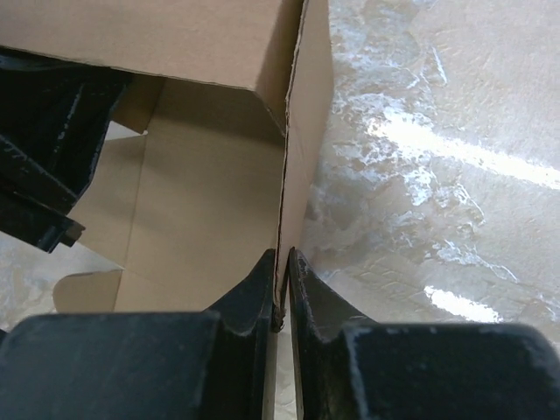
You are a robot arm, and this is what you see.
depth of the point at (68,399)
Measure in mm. Looks like 29 mm.
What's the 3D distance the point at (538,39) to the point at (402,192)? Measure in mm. About 101 mm apart.
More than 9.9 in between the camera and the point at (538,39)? No
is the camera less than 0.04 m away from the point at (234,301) No
